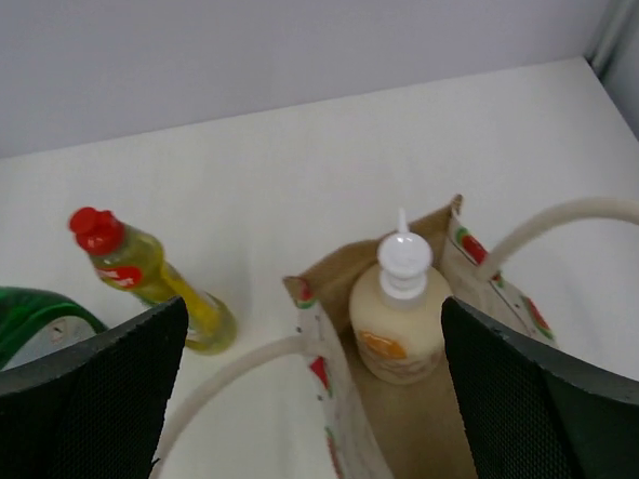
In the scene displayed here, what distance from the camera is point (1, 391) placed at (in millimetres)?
68

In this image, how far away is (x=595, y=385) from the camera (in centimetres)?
7.4

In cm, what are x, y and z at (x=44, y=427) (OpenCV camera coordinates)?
(-4.7, 3.2, 7.2)

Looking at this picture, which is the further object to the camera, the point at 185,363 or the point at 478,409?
the point at 185,363

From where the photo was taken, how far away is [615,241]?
0.426 metres

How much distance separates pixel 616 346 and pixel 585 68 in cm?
37.9

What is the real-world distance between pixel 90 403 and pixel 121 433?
0.061 feet

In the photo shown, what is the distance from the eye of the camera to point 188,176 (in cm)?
55.5

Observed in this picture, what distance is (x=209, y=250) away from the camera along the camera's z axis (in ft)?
1.612

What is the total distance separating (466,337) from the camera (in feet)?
0.403

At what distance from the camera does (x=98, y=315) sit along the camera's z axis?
46.7 centimetres

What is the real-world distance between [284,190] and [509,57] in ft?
1.147

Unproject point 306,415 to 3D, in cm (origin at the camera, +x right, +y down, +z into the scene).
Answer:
(-1.2, 16.1, 38.3)

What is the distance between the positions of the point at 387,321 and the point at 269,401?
171mm

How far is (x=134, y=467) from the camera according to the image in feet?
0.350

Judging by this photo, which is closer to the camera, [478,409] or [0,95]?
[478,409]

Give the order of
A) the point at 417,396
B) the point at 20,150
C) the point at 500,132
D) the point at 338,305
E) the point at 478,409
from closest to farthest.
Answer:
the point at 478,409
the point at 338,305
the point at 417,396
the point at 500,132
the point at 20,150

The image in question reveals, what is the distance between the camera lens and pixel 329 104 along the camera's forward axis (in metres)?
0.586

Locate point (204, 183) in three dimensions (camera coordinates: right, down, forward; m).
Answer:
(-0.147, -0.072, 0.545)

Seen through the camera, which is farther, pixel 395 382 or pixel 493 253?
pixel 395 382

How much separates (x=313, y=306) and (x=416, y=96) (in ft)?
1.289

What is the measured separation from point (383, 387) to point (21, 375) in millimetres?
345

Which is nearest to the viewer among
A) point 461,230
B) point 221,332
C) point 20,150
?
point 461,230
